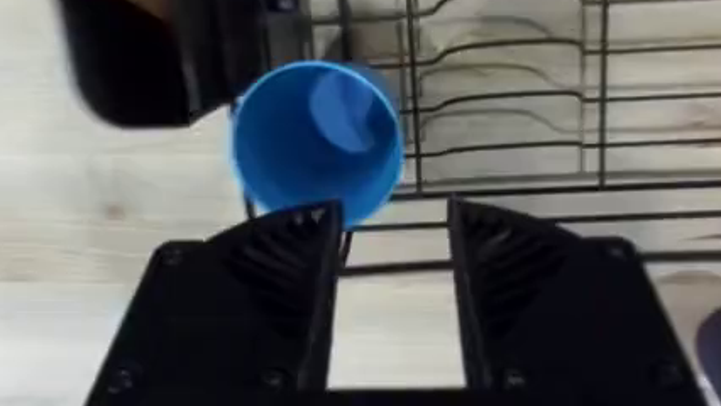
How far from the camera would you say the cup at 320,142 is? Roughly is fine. 36 cm.
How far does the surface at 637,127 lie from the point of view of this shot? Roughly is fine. 37 cm.
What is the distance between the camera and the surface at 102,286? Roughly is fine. 45 cm.
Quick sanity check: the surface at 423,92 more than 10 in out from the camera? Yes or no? Yes.
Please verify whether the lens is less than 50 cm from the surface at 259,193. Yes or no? Yes.
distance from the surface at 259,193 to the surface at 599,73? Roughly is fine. 22 cm.
